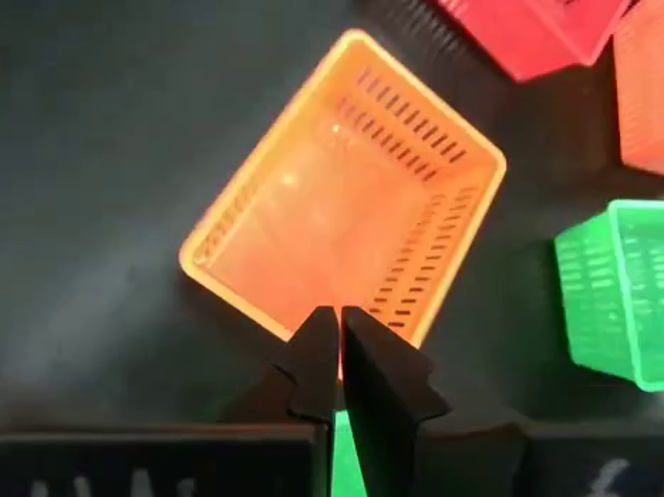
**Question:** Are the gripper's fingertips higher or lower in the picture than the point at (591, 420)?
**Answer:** higher

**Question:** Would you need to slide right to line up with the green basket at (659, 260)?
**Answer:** yes

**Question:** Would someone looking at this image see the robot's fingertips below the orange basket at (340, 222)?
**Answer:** yes

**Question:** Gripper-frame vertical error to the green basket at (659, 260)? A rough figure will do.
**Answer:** 0.07 meters down

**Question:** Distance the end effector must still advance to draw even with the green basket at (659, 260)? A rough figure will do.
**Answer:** 0.23 meters

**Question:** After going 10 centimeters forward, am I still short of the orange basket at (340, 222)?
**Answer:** yes

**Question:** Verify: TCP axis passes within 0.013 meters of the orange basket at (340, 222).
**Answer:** no

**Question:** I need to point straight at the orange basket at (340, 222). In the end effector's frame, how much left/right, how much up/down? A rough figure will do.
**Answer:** 0.01 meters right, 0.02 meters down

